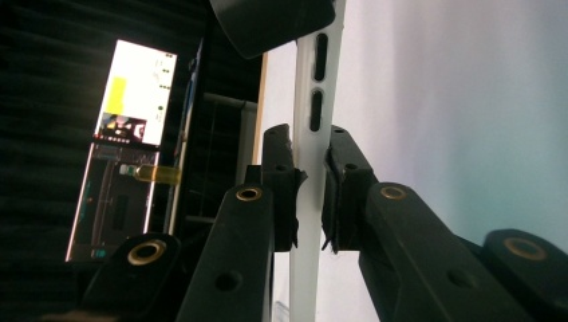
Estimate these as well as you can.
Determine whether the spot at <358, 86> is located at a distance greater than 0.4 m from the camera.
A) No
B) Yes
A
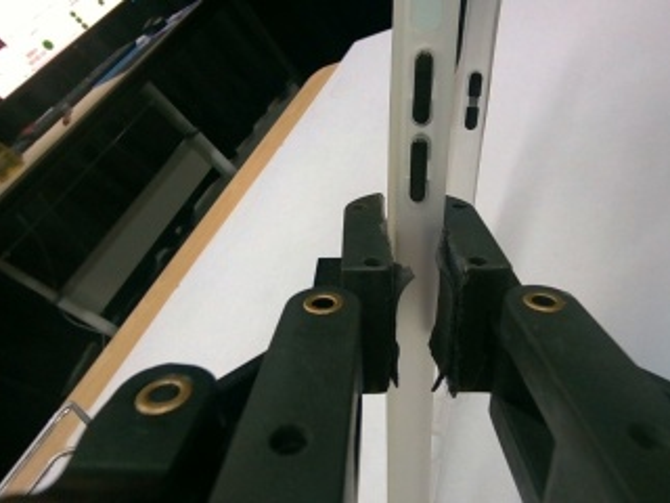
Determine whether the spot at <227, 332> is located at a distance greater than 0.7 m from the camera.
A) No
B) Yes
A
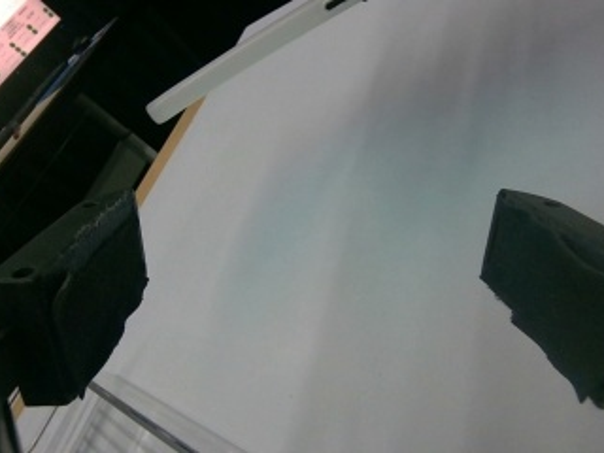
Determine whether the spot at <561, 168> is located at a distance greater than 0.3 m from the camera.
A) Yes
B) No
B
